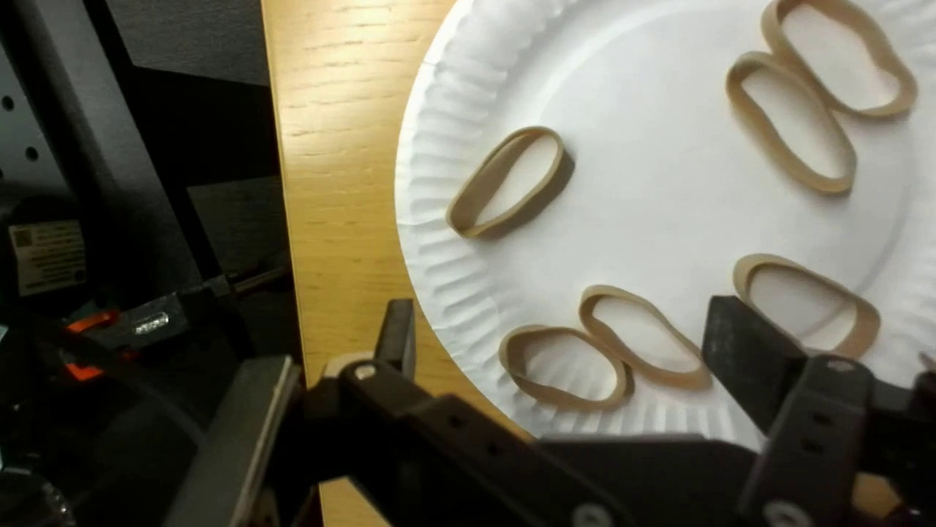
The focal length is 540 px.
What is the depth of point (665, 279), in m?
0.210
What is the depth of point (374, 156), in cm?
23.0
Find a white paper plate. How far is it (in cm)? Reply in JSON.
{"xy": [599, 68], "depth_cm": 20.0}
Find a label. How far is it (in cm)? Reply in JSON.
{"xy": [47, 242], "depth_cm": 23.0}
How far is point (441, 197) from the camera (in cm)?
22.0
